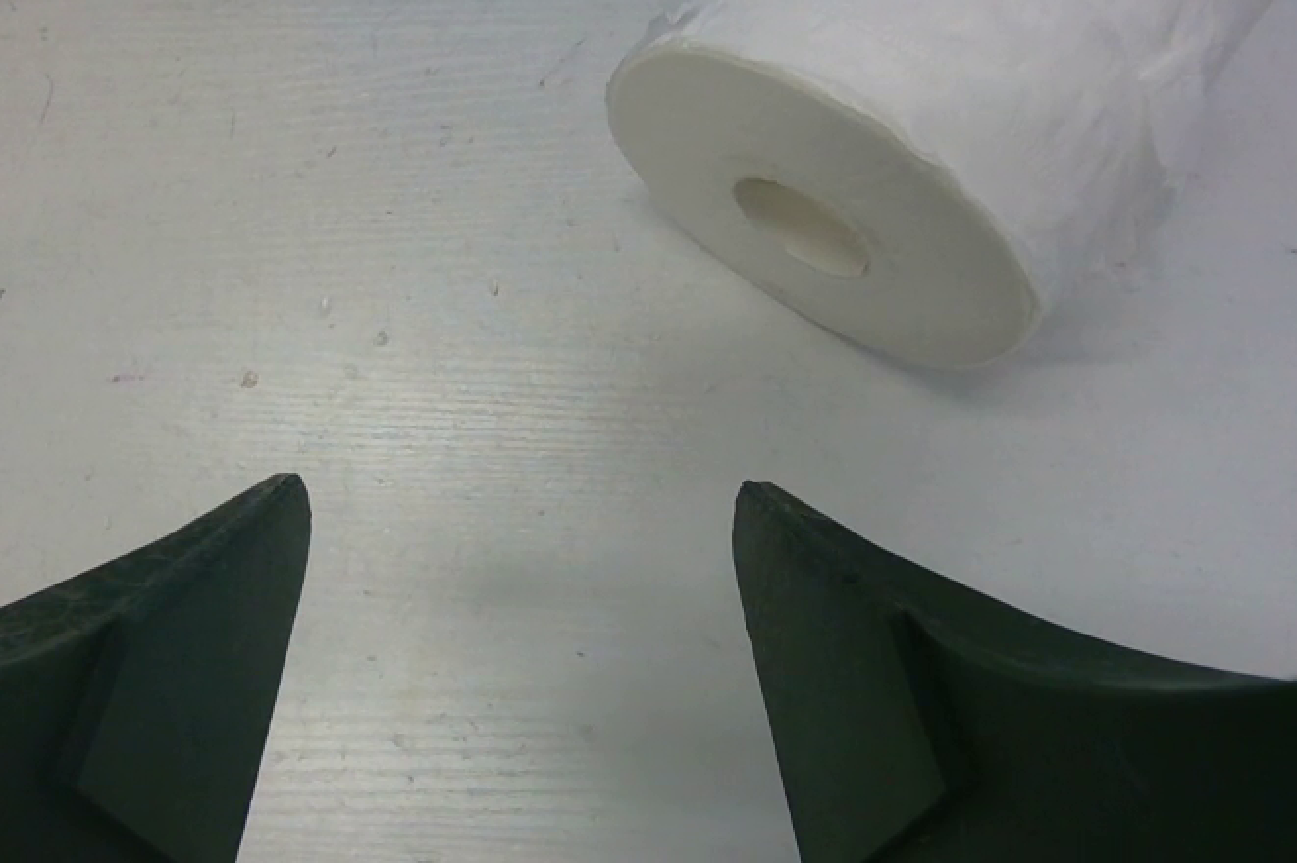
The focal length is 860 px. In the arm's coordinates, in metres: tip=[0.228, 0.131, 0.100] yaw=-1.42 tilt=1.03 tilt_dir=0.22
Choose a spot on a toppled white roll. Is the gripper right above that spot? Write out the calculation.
Toppled white roll: pixel (907, 99)
Going straight down, the gripper lands at: (561, 508)
Error right in the picture ≈ 0.068 m
Error up in the picture ≈ 0.067 m
Picture right, in the arm's axes = (cos(yaw), sin(yaw)) = (cos(-1.42), sin(-1.42)) = (0.150, -0.989)
Picture up, in the arm's axes = (-sin(yaw), cos(yaw)) = (0.989, 0.150)
Move = error right × picture right + error up × picture up = 0.068 × (0.150, -0.989) + 0.067 × (0.989, 0.150) = (0.076, -0.057) m
Goal = tip + move = (0.228, 0.131) + (0.076, -0.057) = (0.304, 0.074) m
Length of the move = √(0.076² + (-0.057)²) = 0.095 m
Lined up (within 0.02 m)? 0.095 ≥ 0.02, so no
